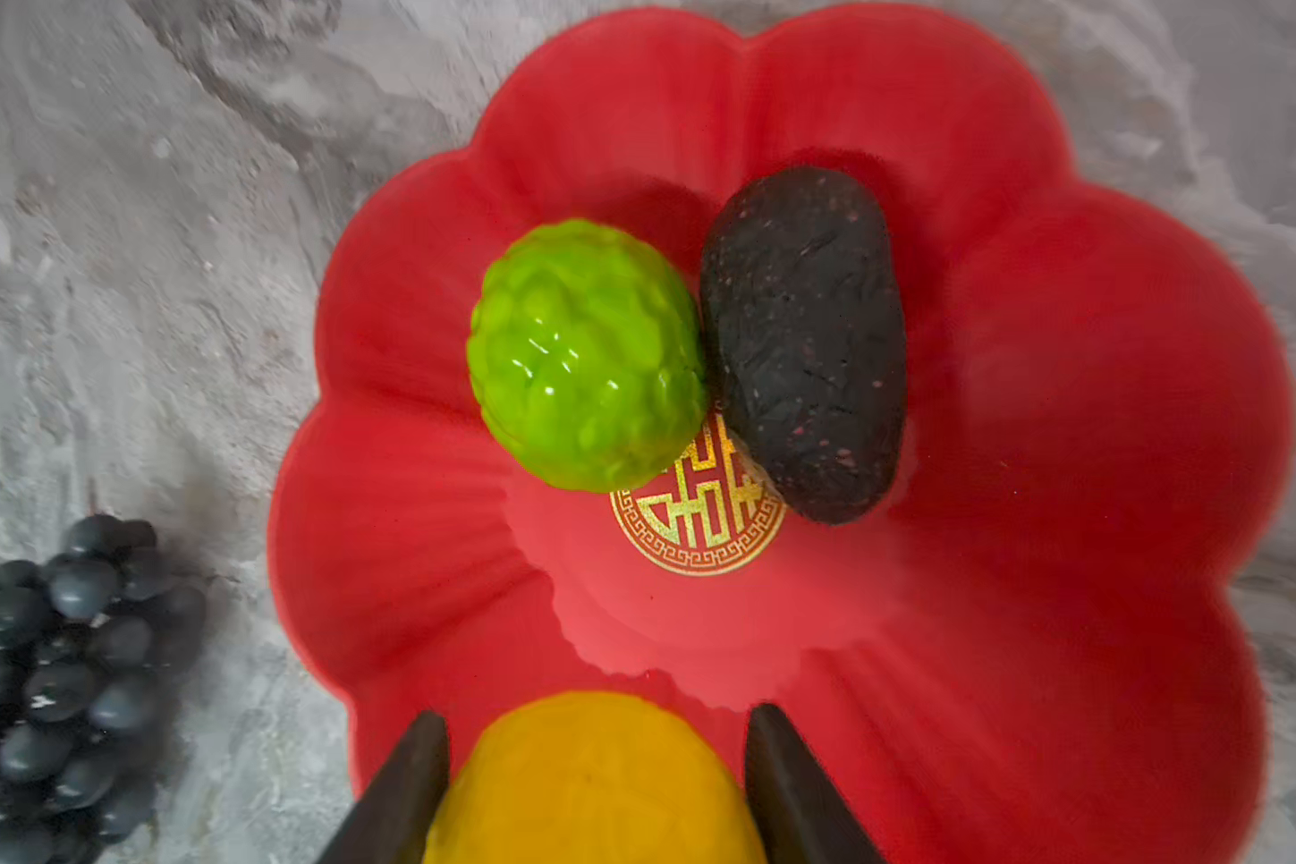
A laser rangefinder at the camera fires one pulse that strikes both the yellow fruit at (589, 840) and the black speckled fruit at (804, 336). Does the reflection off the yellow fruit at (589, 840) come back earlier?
yes

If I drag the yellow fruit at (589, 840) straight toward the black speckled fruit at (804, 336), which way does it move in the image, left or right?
right

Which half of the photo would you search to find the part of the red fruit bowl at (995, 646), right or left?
right

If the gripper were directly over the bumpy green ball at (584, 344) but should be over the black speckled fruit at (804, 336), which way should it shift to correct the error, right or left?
right

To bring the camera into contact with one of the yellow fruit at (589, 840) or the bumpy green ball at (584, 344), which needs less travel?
the yellow fruit

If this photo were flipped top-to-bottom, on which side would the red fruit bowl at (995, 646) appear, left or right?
right

